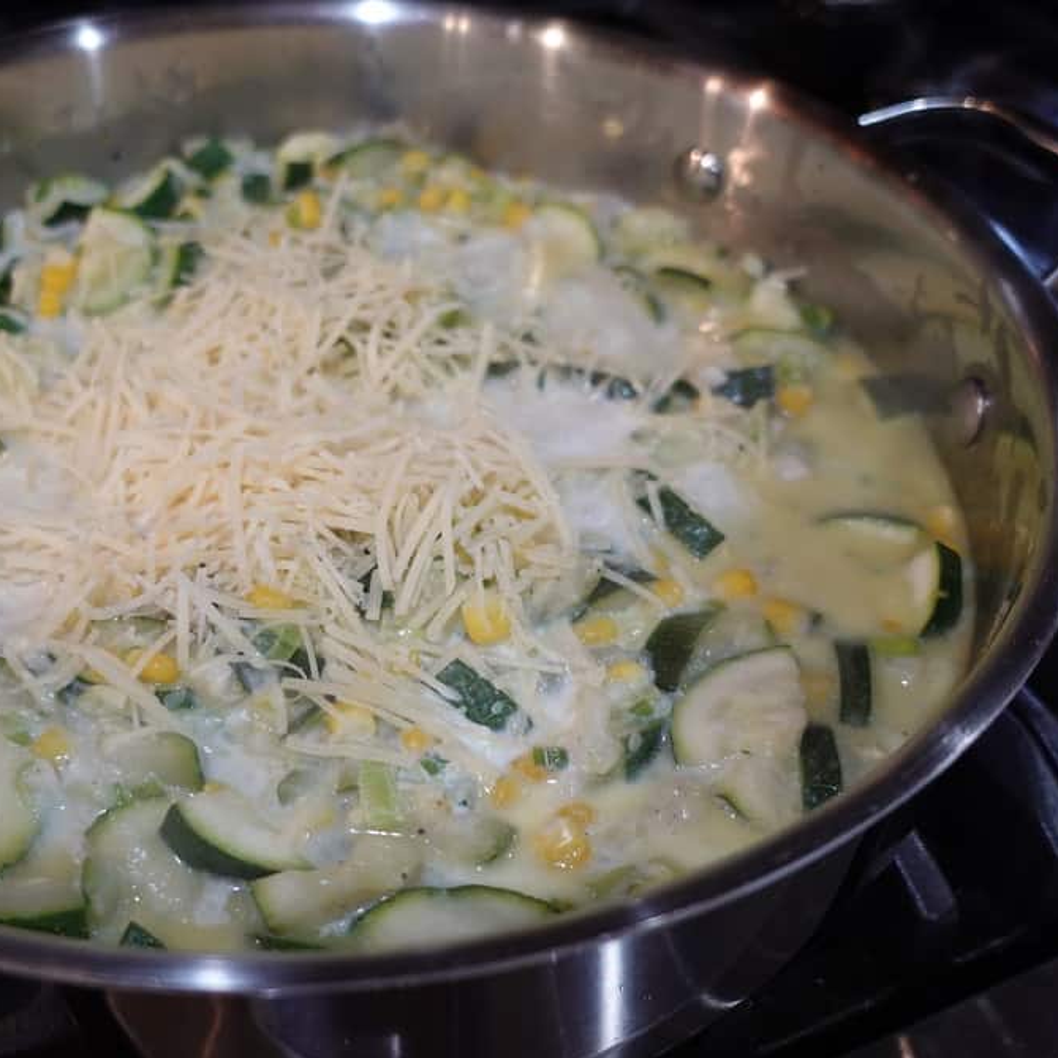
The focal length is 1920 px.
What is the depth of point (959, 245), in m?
0.46
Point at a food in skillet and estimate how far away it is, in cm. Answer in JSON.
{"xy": [298, 560], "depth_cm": 42.0}
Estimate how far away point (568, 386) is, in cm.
48.8
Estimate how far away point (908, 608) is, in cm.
43.7
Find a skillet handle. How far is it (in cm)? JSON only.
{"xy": [1055, 143], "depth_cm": 44.2}
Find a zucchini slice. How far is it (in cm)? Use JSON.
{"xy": [443, 916], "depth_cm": 36.5}
